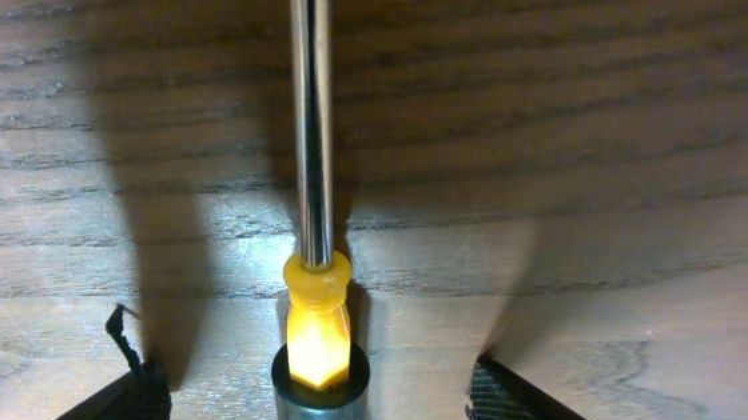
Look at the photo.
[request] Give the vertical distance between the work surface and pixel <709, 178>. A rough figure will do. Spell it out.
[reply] zero centimetres
